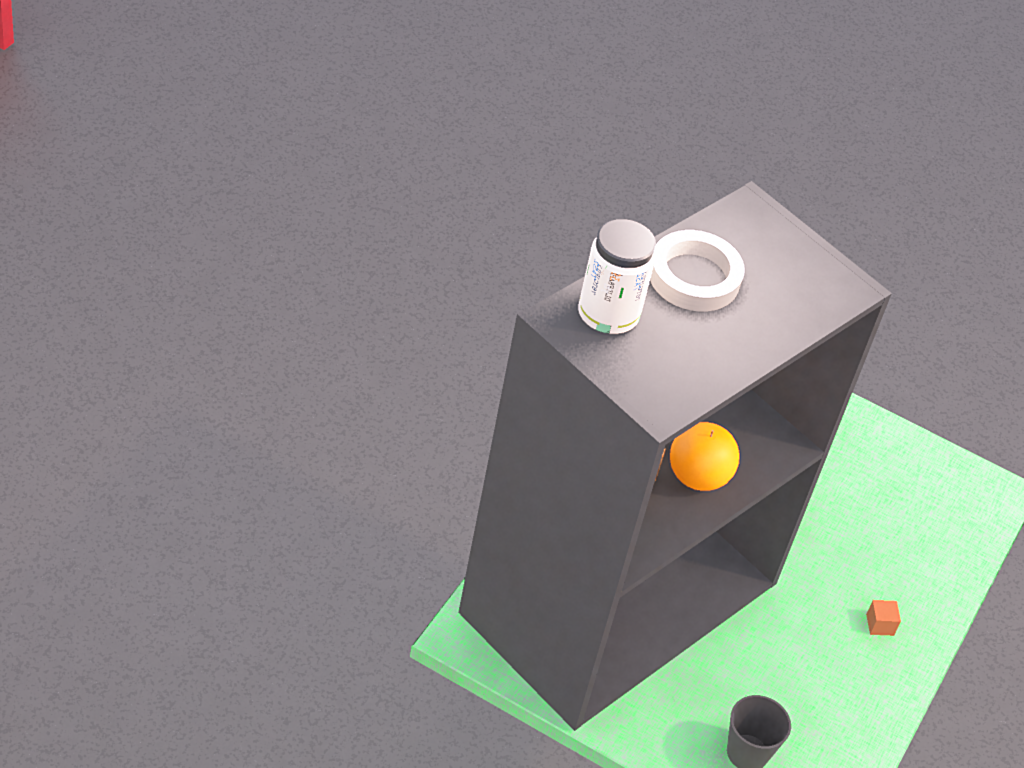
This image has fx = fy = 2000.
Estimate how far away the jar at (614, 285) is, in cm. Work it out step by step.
Actual size ~ 12.8 cm
Opposite edges: (603, 331), (631, 220)
Size in the image = sqrt((631 - 603)**2 + (331 - 220)**2) = 114 px
Distance from the camera = focal length * actual size / size in the image = 2000 * 12.8 / 114 = 224.6 cm
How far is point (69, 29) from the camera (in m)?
4.718
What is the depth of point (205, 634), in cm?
365.8
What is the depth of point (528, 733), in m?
3.611
